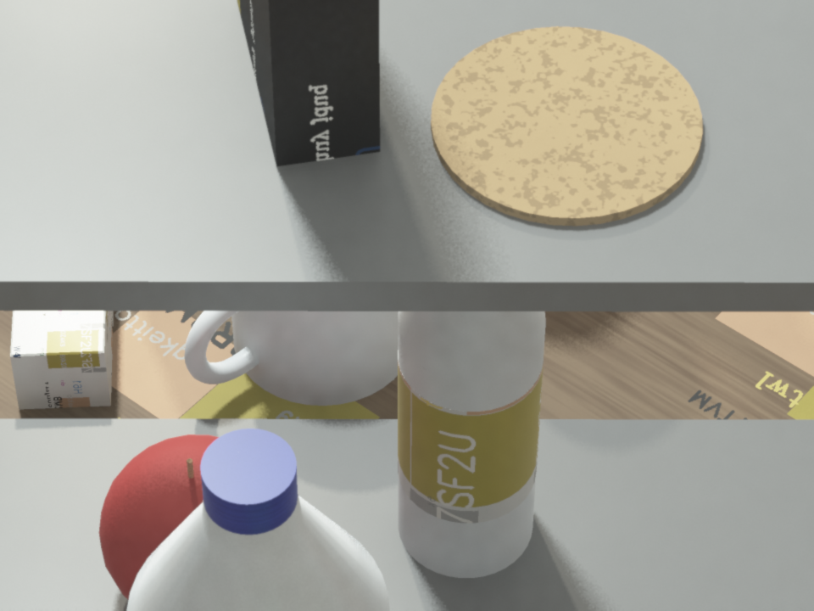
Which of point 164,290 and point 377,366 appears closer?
point 164,290

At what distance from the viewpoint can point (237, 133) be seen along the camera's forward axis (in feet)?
3.160

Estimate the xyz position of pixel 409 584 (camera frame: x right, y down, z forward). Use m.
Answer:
(0.001, 0.121, 1.170)

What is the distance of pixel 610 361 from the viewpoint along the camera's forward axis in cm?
127.5

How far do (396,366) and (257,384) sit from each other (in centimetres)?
6.6

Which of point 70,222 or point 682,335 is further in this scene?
point 682,335

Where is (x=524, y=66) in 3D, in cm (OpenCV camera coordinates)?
(4.3, -8.7, 98.1)

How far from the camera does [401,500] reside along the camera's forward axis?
1.164 meters

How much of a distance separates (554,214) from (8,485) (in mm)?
375

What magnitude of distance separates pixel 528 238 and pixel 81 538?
0.341 meters

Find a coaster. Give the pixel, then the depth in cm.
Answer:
[566,126], 96.1 cm

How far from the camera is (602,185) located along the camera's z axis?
37.05 inches

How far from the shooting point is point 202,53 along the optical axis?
0.991 meters

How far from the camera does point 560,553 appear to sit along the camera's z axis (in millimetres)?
1181

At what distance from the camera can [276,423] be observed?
1.229m

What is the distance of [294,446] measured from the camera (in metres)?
1.220

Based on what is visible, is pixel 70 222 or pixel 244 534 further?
pixel 70 222

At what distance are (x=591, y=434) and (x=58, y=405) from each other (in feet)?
0.816
